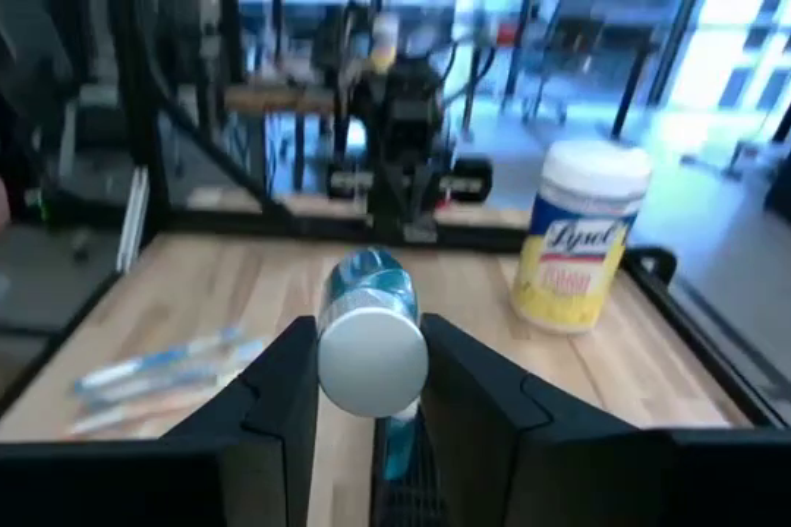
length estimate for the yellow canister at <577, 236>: 22.5 centimeters.
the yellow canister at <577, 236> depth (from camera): 51.4 centimeters.
